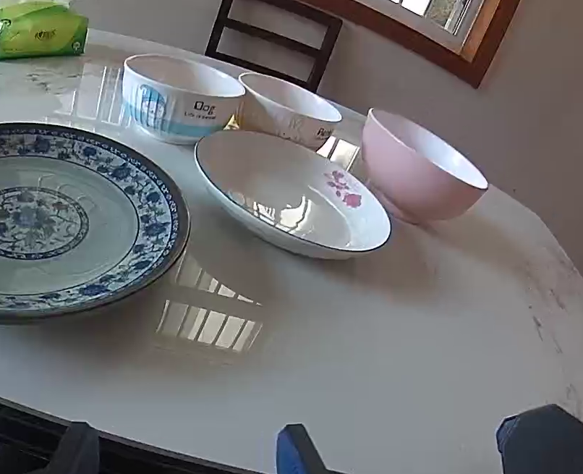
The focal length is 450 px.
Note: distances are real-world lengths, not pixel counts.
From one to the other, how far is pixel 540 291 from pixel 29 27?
72.8 centimetres

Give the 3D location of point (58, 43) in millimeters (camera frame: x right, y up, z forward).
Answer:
(-282, 269, 486)

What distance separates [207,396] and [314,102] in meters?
0.38

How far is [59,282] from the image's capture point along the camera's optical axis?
0.20m

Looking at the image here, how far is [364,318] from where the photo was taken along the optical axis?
0.30 m

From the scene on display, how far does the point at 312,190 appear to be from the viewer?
1.361ft

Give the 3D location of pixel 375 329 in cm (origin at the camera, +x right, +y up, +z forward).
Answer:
(5.8, -6.0, 29.5)

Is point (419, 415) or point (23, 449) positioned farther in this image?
point (419, 415)

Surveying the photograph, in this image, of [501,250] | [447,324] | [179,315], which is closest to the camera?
[179,315]

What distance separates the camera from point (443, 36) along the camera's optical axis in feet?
4.37

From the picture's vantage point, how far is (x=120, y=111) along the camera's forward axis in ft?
1.35

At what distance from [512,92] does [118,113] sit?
1.40 metres

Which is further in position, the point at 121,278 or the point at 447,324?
the point at 447,324

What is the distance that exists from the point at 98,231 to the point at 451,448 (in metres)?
0.25

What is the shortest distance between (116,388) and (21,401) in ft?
0.14

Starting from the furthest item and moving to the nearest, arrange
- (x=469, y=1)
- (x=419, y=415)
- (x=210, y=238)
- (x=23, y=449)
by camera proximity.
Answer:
1. (x=469, y=1)
2. (x=210, y=238)
3. (x=419, y=415)
4. (x=23, y=449)

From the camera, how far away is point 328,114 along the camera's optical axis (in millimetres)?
474

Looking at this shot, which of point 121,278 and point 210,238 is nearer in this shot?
point 121,278

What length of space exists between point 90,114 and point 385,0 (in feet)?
4.00

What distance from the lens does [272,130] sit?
1.368 feet

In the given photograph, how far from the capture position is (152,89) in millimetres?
339

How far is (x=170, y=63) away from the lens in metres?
0.42

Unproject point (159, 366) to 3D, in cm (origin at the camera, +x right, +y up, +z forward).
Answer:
(-6.2, -6.1, 19.7)
